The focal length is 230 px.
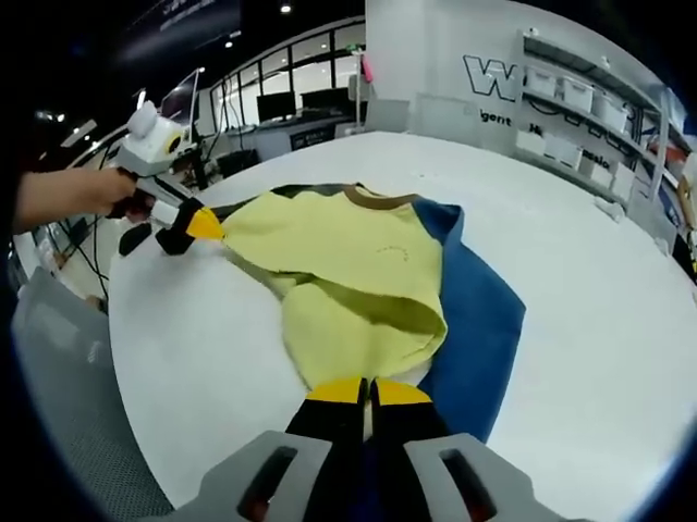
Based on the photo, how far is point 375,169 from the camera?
1.559ft

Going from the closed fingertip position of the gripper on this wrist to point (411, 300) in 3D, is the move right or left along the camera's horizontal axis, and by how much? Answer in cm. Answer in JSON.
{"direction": "right", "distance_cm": 2.0}

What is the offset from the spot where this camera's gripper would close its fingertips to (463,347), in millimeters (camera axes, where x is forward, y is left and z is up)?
(23, -63, 0)

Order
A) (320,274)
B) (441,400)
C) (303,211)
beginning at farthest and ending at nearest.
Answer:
(303,211), (320,274), (441,400)

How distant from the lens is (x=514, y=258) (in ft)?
0.77

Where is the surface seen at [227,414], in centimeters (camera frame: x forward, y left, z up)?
(11.7, 9.4, -10.0)

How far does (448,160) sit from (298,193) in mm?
445

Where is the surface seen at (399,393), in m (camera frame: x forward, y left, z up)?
(0.088, -0.016, -0.052)

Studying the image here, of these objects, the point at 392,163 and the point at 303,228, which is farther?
the point at 392,163

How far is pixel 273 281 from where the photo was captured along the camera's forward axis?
20.7cm

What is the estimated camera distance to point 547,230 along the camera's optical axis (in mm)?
290

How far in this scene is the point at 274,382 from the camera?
0.457 ft

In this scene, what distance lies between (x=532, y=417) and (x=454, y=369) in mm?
76

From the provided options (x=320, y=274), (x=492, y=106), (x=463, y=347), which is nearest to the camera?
(x=463, y=347)

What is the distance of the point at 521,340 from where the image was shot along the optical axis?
0.505 feet

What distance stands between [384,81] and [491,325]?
2711mm

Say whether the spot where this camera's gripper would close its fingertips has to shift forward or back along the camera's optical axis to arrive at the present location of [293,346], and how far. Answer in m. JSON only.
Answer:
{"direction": "forward", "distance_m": 0.023}

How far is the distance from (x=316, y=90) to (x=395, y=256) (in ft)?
13.80

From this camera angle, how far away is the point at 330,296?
0.556 feet

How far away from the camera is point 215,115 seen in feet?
12.74

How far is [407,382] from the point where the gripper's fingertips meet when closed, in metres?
0.03

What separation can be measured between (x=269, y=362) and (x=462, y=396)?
137mm

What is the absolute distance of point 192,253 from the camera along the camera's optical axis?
26.3cm

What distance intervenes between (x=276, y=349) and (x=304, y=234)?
0.14 m

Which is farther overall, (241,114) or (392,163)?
(241,114)

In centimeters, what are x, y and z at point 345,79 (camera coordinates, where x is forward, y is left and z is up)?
(264.4, 24.3, 297.9)
